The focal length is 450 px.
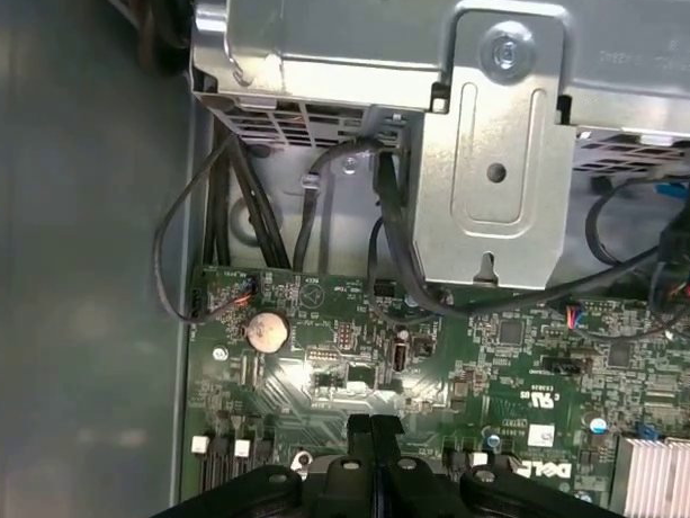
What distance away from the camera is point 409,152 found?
159 millimetres

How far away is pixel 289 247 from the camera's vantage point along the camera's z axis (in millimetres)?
240

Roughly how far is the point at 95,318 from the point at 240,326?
0.302 ft

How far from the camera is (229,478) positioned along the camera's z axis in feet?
0.741

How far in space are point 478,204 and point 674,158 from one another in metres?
0.102

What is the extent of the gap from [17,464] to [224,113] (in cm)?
12.8

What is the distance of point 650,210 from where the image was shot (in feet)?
0.787

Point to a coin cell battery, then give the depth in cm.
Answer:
[268, 330], 22.1 cm

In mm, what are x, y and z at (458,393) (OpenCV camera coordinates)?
(59, 70, 229)

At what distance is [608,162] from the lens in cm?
20.1

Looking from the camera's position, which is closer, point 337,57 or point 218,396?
point 337,57

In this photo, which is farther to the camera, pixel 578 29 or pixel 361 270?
pixel 361 270

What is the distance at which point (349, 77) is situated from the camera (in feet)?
0.459

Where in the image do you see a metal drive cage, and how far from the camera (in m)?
(493, 157), 0.141 m

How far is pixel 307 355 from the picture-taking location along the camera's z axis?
0.229 meters

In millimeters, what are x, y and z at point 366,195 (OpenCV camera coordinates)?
(11, -34, 238)

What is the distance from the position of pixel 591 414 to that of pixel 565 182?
0.151 meters

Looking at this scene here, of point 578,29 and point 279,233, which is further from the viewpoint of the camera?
point 279,233

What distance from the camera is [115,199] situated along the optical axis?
5.84 inches
